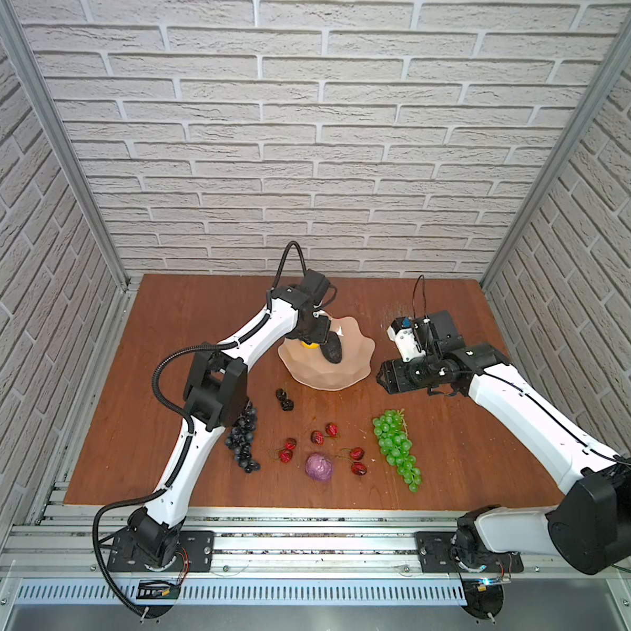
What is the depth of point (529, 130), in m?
0.921
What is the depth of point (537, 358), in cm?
103.9
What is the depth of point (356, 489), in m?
0.835
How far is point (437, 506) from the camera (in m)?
0.821
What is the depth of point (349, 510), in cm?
81.0
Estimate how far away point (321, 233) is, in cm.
115.5
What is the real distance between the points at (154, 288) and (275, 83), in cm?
70.2
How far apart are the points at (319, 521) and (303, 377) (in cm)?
33.4
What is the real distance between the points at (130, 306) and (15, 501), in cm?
58.0
